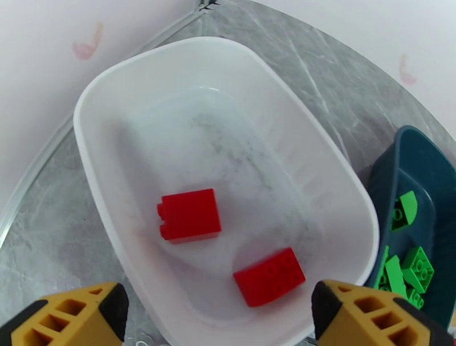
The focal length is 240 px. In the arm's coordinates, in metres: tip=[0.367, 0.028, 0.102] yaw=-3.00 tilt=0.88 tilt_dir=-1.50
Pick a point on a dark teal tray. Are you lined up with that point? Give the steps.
Dark teal tray: pixel (414, 165)
Spot straight below the gripper: (212, 285)
Offset right in the image: about 0.241 m
Offset up in the image: about 0.110 m
Image right, in the arm's axes = (cos(yaw), sin(yaw)) = (cos(-3.00), sin(-3.00)) = (-0.990, -0.141)
Image up, in the arm's axes = (-sin(yaw), cos(yaw)) = (0.141, -0.990)
Move = offset right * image right + offset up * image up = 0.241 * (-0.990, -0.141) + 0.110 * (0.141, -0.990) = (-0.223, -0.143) m
Target = tip + move = (0.367, 0.028) + (-0.223, -0.143) = (0.144, -0.115) m
Distance to move = sqrt((-0.223)^2 + (-0.143)^2) = 0.265 m
Lined up (within 0.02 m)? 0.265 >= 0.02, so no
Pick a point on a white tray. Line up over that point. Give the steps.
White tray: pixel (192, 114)
Spot straight below the gripper: (212, 285)
Offset right in the image: about -0.024 m
Offset up in the image: about 0.158 m
Image right, in the arm's axes = (cos(yaw), sin(yaw)) = (cos(-3.00), sin(-3.00)) = (-0.990, -0.141)
Image up, in the arm's axes = (-sin(yaw), cos(yaw)) = (0.141, -0.990)
Move = offset right * image right + offset up * image up = -0.024 * (-0.990, -0.141) + 0.158 * (0.141, -0.990) = (0.046, -0.153) m
Target = tip + move = (0.367, 0.028) + (0.046, -0.153) = (0.413, -0.125) m
Distance to move = sqrt(0.046^2 + (-0.153)^2) = 0.160 m
Lined up before the move (within 0.02 m)? 0.160 >= 0.02, so no
